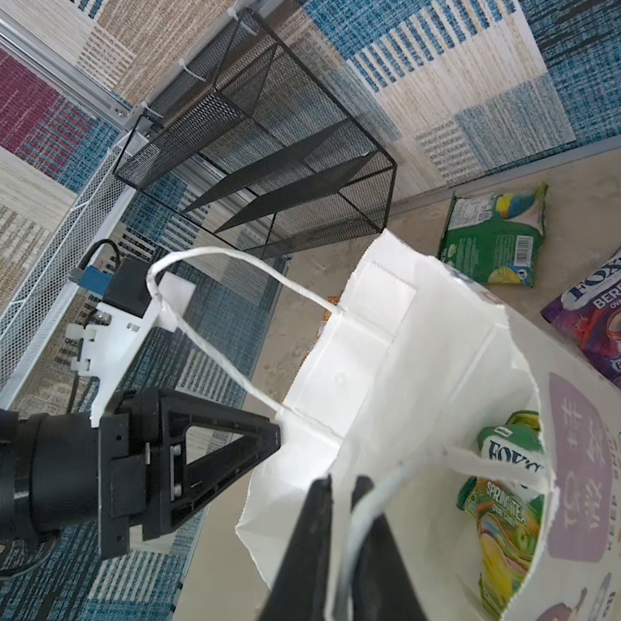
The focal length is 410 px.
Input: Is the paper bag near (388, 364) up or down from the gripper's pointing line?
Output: down
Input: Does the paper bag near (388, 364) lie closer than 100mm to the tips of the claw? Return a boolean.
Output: false
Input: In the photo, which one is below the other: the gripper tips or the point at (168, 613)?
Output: the point at (168, 613)
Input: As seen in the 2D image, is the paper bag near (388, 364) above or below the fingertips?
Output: above
